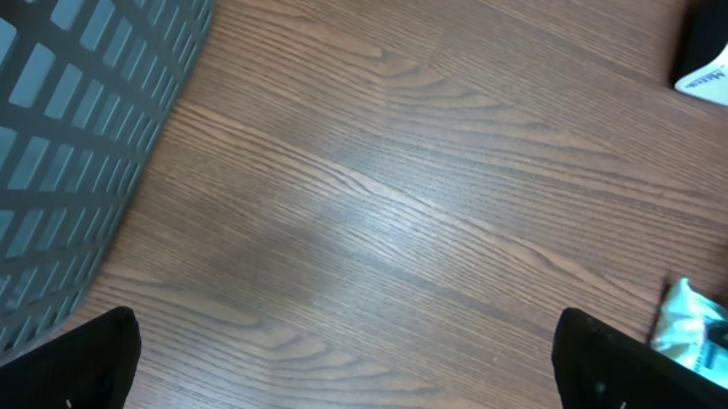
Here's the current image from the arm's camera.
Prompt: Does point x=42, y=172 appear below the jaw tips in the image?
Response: No.

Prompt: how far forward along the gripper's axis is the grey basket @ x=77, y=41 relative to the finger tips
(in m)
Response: 0.118 meters forward.

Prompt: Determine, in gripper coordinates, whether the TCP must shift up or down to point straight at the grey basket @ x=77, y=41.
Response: Shift up.

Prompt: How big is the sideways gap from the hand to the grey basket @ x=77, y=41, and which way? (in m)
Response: Roughly 0.119 meters to the left.

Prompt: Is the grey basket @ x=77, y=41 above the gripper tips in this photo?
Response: Yes.

